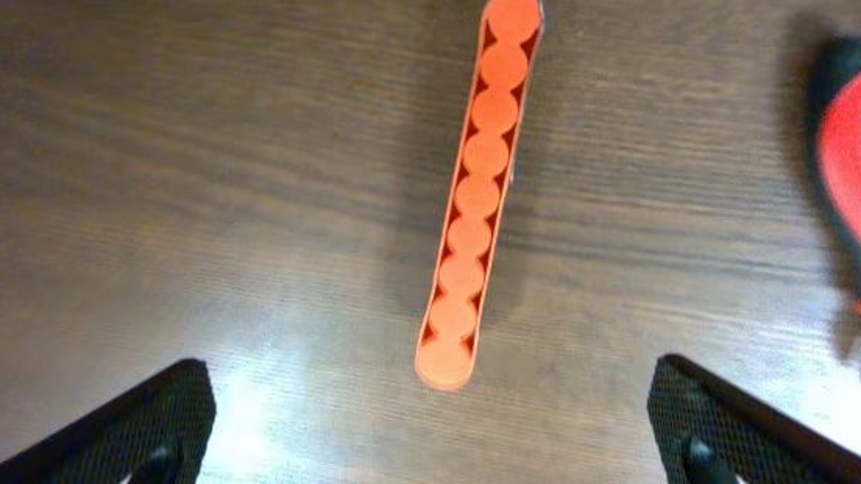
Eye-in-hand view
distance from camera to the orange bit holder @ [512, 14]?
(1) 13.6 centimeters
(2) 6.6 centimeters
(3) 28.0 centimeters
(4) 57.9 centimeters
1
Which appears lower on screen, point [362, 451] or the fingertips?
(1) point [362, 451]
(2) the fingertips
1
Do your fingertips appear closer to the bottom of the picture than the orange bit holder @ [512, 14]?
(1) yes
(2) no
1
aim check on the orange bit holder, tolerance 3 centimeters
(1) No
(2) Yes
1
